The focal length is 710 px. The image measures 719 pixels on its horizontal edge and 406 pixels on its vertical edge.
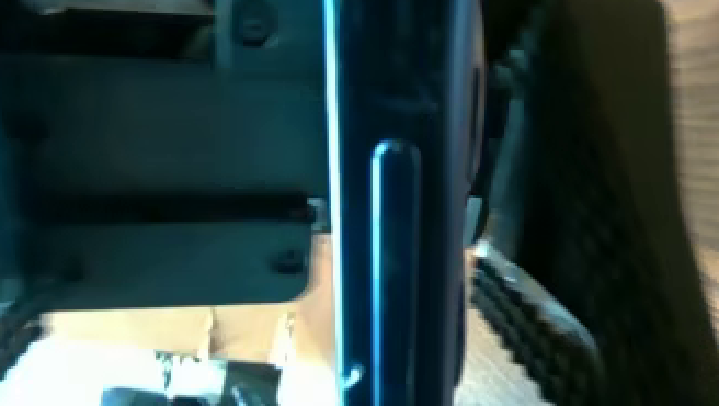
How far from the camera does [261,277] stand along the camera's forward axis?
0.139 meters

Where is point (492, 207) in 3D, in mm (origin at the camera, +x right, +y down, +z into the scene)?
(28, 1, 148)

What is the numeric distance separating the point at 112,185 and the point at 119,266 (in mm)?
15

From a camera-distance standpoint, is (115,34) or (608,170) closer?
(608,170)

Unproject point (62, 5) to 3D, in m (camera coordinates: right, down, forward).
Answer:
(-0.046, -0.031, 0.117)

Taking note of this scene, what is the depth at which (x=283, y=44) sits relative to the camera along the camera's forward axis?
0.116 m

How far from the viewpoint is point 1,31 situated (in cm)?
12.0

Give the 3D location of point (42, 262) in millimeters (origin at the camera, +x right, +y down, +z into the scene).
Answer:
(-55, 11, 129)

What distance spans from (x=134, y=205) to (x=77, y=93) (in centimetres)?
2.2

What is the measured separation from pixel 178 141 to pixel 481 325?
0.377 meters

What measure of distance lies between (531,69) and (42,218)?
89 mm

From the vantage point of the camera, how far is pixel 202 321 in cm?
96.8

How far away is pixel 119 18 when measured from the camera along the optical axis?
12.3cm

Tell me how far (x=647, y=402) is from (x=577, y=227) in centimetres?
3.3

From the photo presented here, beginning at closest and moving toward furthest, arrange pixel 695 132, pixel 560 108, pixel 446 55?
pixel 446 55 < pixel 560 108 < pixel 695 132

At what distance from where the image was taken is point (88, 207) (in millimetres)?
132

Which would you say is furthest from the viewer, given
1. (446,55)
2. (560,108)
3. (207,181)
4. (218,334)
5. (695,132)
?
(218,334)

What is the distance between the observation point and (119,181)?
0.132 meters

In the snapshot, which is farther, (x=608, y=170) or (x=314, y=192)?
(x=314, y=192)

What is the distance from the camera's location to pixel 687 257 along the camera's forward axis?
0.282ft

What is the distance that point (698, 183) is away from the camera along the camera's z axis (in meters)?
0.307

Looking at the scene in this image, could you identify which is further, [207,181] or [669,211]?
[207,181]
